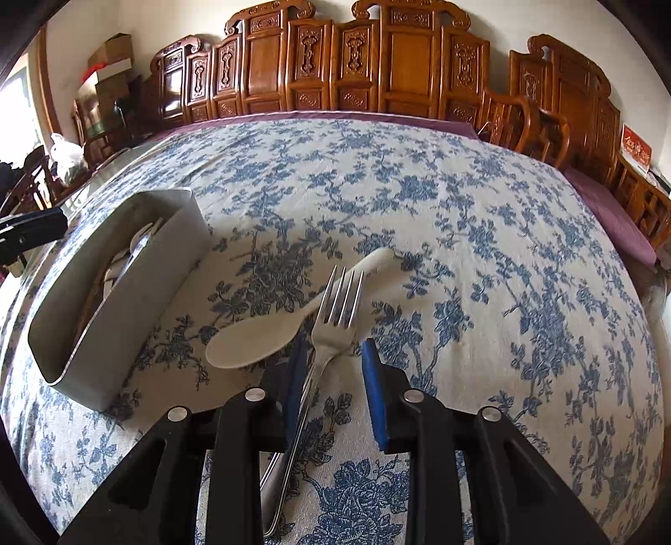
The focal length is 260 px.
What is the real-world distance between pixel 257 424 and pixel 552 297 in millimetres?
247

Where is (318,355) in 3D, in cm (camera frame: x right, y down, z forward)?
(-1.0, 4.5, 15.6)

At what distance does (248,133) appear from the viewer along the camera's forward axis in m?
0.47

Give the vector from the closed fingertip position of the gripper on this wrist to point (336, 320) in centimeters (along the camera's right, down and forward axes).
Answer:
(0.1, -1.2, 4.0)

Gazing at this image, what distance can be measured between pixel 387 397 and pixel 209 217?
0.867 ft

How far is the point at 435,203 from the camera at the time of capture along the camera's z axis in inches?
10.16

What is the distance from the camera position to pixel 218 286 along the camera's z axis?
195 mm

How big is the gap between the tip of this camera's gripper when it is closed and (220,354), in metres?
0.07

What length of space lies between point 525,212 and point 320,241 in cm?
26.3

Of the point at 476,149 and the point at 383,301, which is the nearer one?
the point at 383,301

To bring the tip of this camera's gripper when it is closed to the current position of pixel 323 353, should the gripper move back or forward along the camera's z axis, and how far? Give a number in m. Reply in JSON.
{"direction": "forward", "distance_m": 0.027}

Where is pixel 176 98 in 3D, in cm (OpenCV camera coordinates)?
(-101.0, -118.4, 110.1)

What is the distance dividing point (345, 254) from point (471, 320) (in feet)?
0.37

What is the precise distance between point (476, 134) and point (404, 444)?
1.06m

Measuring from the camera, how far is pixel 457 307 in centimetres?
17.3

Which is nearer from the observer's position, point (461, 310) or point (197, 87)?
point (461, 310)

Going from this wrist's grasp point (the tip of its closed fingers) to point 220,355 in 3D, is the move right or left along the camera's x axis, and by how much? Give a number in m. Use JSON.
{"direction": "left", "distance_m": 0.067}

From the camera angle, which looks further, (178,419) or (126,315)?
(126,315)

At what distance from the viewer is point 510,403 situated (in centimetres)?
12.3

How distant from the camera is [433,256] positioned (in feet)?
0.68

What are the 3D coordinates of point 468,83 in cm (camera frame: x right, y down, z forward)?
(57.0, -84.4, 73.5)

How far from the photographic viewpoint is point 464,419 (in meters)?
0.07

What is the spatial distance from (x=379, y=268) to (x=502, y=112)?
813 mm

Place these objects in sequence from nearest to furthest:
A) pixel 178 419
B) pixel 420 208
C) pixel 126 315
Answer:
pixel 178 419
pixel 126 315
pixel 420 208

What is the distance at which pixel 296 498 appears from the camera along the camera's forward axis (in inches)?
3.92

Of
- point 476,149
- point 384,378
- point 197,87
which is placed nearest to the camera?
point 384,378

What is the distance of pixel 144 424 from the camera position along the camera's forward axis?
4.69 inches
